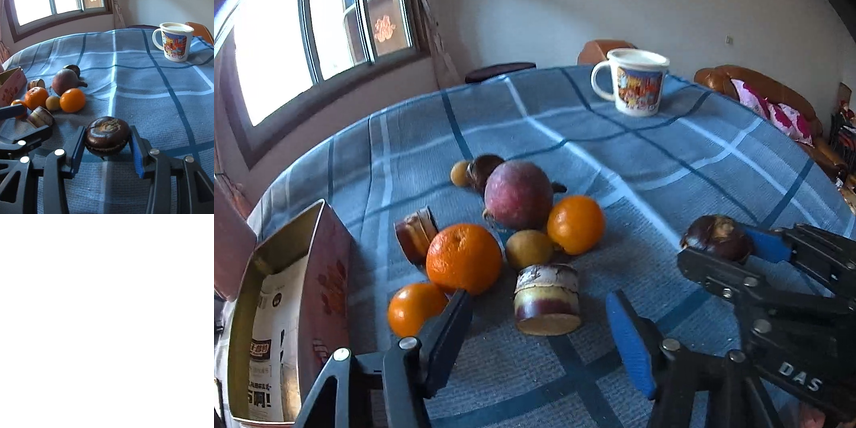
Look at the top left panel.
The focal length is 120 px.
* **the dark brown round fruit at (107, 135) real width (centimetres):** 4.3
* **distance camera to the dark brown round fruit at (107, 135) (centimetres):** 9.6
* **closer to camera (the counter at (169, 101) vs the mug at (174, 42)):** counter
